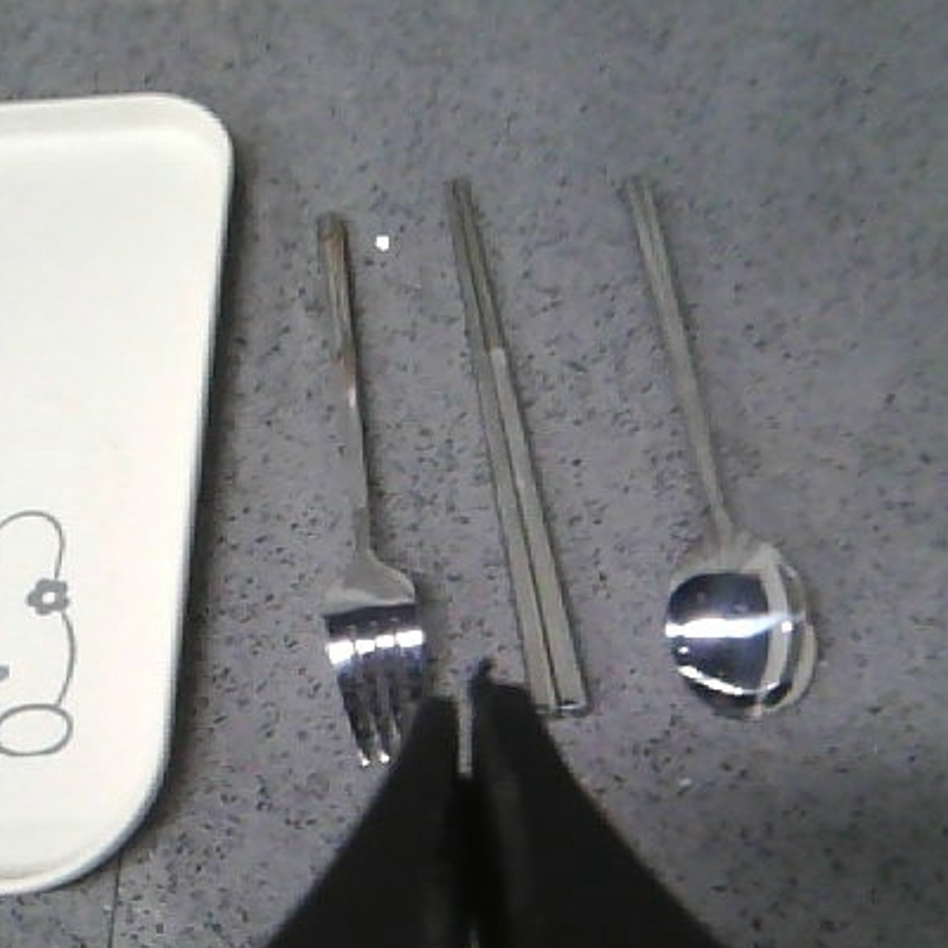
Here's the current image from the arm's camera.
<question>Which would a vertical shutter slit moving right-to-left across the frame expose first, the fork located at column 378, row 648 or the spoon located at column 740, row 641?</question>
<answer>the spoon</answer>
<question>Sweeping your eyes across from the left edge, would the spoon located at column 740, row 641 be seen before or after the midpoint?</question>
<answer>after</answer>
